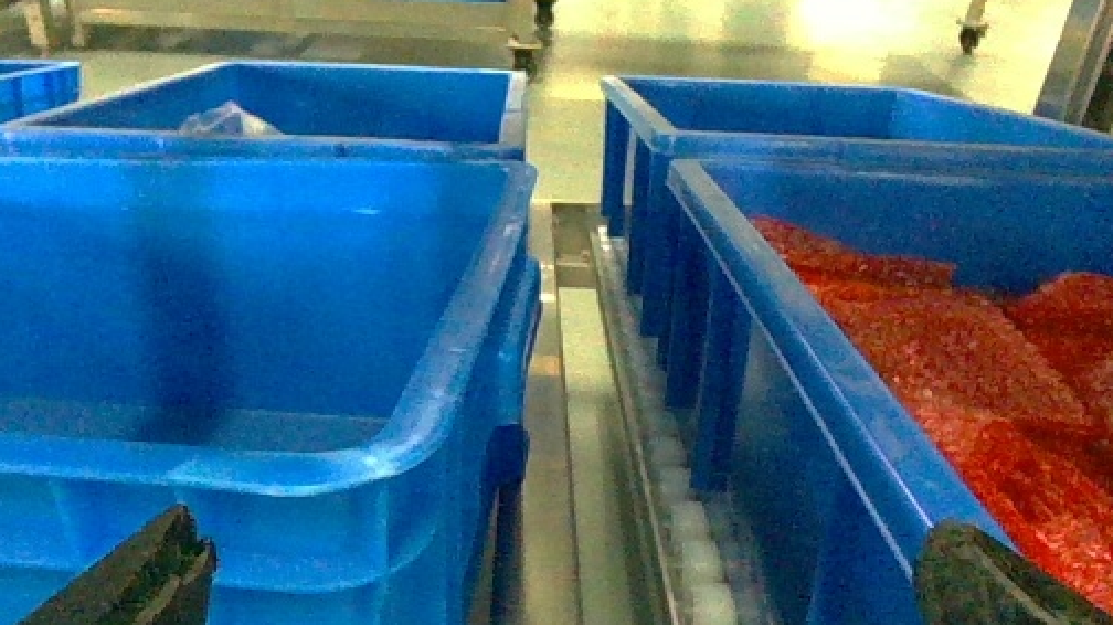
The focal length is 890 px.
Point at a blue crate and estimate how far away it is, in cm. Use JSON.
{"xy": [372, 111], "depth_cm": 99.3}
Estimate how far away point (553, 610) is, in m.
0.376
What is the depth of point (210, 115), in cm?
79.4
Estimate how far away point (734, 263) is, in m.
0.389
